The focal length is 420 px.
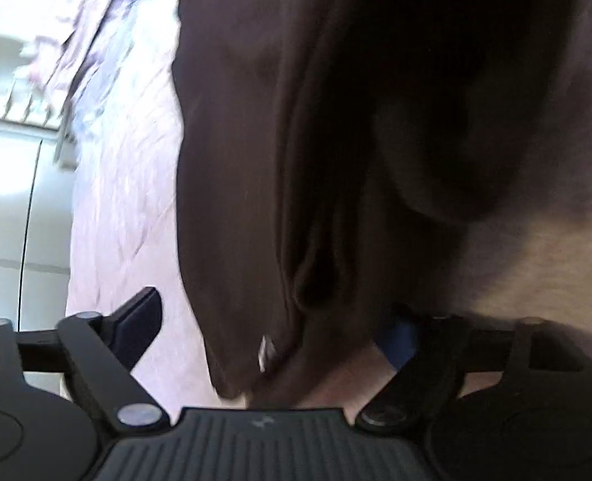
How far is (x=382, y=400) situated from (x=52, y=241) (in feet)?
7.49

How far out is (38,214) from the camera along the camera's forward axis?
194.0 centimetres

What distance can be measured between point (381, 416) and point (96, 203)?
0.95 metres

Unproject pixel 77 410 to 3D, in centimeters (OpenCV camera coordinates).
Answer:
(-3.6, 3.0, 6.0)

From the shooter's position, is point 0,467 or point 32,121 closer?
point 0,467

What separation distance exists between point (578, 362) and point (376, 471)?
0.06m

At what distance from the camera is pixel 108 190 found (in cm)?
77.5

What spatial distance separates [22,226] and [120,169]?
1.66 m

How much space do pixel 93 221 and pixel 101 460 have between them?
3.103 ft

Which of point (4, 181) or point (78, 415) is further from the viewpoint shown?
point (4, 181)

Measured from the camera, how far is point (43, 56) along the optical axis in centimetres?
116.7

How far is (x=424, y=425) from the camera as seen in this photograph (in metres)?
0.07

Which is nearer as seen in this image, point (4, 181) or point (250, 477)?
point (250, 477)

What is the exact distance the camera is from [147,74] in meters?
0.66

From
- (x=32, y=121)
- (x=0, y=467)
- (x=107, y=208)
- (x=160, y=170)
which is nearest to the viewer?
(x=0, y=467)

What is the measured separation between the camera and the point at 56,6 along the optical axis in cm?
98.0

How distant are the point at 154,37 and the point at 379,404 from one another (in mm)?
767

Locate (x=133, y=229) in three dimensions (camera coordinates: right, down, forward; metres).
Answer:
(-0.234, -0.013, 0.576)

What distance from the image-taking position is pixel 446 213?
11.8 cm

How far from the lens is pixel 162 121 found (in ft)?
1.74

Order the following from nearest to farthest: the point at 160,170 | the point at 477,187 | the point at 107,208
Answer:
the point at 477,187
the point at 160,170
the point at 107,208

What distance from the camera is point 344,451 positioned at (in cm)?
5.8

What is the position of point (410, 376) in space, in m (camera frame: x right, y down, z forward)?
(0.023, 0.027, 0.079)
